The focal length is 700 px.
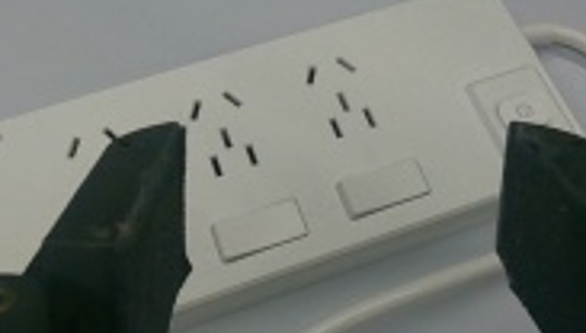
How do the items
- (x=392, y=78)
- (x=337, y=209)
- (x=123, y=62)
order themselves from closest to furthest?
(x=337, y=209), (x=392, y=78), (x=123, y=62)

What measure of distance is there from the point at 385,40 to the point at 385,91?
22 millimetres

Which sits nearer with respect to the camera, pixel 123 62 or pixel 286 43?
pixel 286 43

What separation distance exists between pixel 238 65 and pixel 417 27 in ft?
0.23

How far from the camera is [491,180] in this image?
23.7cm

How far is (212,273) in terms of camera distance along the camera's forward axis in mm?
222

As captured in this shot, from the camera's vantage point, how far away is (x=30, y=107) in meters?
0.28

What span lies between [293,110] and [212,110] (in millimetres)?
28

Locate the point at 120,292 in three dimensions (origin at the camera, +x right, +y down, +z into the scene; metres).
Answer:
(-0.018, 0.013, 0.073)

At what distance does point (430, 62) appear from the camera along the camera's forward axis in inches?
10.07

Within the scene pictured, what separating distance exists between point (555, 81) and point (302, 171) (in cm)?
11.8

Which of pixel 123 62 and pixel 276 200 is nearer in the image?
pixel 276 200

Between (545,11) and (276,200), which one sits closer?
(276,200)

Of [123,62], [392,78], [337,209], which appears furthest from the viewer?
[123,62]

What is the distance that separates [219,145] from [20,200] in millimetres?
69

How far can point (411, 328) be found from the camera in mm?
241

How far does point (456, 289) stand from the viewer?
0.25m

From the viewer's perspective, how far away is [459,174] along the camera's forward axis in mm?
238

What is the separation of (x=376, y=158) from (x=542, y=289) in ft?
0.49

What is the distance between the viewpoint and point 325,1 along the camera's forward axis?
0.30 meters

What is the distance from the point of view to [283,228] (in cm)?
22.8

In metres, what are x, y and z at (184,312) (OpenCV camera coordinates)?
(-0.035, 0.046, 0.222)

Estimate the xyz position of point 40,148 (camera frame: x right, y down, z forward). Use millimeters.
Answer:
(-88, -6, 240)
